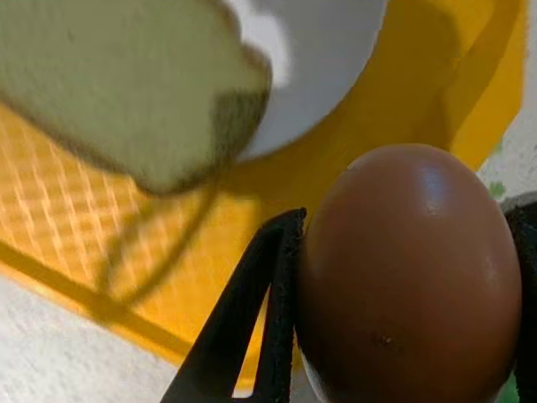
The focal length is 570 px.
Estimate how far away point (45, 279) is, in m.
0.295
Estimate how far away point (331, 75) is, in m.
0.300
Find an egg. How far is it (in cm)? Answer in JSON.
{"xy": [409, 300], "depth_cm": 8.7}
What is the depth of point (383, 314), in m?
0.088
